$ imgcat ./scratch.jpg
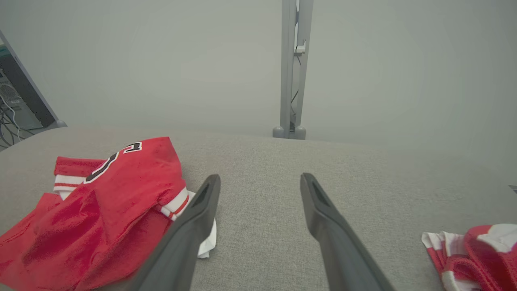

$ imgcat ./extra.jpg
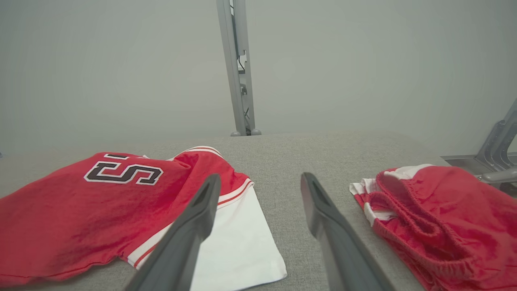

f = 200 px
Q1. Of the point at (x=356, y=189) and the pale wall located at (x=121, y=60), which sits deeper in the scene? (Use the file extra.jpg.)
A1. pale wall located at (x=121, y=60)

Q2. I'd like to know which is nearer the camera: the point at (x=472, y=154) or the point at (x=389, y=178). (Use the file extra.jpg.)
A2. point at (x=389, y=178)

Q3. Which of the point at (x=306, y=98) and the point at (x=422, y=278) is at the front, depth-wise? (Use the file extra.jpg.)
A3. point at (x=422, y=278)

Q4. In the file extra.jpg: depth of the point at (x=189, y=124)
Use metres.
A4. 0.730

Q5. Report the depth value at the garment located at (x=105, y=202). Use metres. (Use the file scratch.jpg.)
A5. 0.173

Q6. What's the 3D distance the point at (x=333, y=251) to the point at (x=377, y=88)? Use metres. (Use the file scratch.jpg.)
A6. 0.648

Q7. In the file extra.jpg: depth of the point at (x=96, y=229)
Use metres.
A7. 0.192

